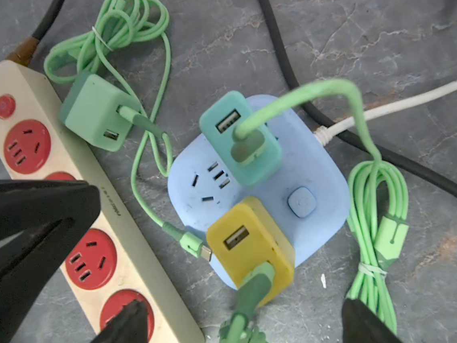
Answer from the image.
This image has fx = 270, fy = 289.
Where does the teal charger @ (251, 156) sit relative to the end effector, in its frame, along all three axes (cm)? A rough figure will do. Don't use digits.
right: zero centimetres / up: three centimetres / forward: five centimetres

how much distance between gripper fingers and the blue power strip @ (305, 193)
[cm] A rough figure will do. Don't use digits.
eight centimetres

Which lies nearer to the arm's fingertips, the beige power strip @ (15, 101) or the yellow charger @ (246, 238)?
the yellow charger

